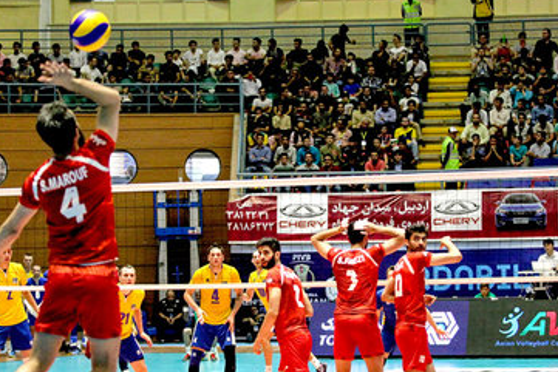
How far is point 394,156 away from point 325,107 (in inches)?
124

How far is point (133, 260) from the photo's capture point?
25.3 m

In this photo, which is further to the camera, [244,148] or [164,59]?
[164,59]

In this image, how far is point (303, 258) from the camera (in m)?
24.1

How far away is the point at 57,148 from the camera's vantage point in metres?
6.48

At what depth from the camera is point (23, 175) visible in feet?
90.6

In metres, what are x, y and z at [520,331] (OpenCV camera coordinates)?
(4.50, 2.71, 21.90)

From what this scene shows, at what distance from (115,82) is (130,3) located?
5.62 meters

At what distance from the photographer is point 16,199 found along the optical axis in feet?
88.4

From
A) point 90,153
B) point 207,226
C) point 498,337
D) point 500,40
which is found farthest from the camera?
point 500,40

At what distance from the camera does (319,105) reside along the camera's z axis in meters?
28.9

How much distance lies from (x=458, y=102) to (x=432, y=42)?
11.8 feet

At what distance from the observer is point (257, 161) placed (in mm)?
26718

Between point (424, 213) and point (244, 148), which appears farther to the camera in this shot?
point (244, 148)

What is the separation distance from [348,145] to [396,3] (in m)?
9.01

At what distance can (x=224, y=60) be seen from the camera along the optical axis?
101 ft

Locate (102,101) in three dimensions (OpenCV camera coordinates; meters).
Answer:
(-0.97, -0.47, 6.47)

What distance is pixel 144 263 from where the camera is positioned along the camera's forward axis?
83.2 feet

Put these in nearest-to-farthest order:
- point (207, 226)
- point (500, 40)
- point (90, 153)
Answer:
point (90, 153)
point (207, 226)
point (500, 40)

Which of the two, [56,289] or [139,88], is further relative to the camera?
[139,88]

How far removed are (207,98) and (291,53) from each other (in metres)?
2.80

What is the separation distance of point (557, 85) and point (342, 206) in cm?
796

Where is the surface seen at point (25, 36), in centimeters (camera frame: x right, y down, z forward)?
(-712, -421, 3286)
